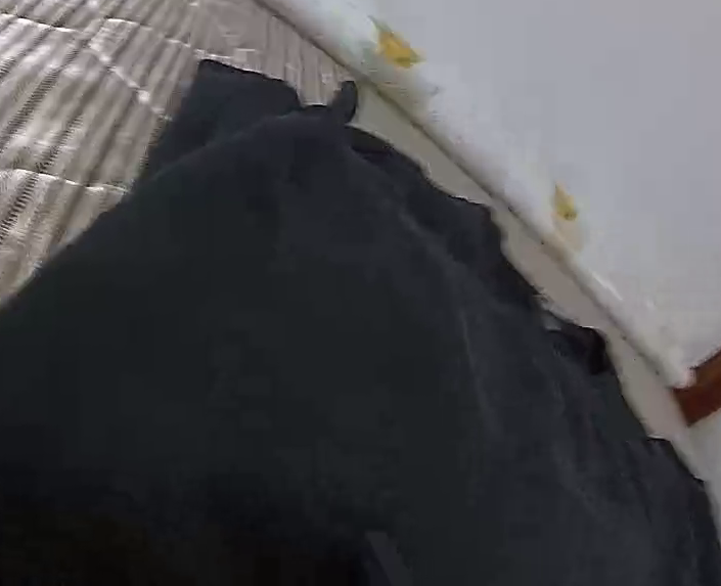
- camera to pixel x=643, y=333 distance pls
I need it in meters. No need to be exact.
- About 0.70m
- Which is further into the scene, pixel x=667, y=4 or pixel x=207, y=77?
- Pixel x=667, y=4
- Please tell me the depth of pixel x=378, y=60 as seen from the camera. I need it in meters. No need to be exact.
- About 0.48m
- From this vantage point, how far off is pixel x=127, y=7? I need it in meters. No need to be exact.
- About 0.28m
